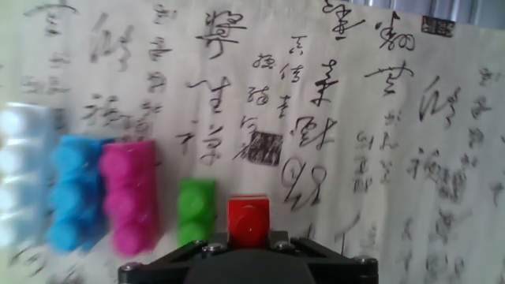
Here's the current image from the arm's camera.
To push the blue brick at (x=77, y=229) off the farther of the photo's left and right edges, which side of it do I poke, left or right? Left
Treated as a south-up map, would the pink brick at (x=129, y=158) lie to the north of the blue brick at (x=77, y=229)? No
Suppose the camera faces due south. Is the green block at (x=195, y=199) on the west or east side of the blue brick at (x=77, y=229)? West
